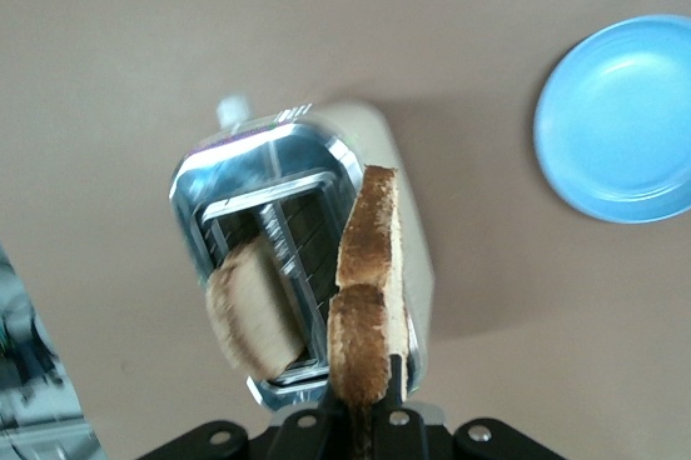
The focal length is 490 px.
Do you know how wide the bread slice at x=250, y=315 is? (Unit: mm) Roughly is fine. about 61 millimetres
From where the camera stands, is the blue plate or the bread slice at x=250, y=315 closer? the bread slice
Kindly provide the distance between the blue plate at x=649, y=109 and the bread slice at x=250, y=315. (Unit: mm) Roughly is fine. about 410 millimetres
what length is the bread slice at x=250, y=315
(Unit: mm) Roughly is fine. about 99 millimetres
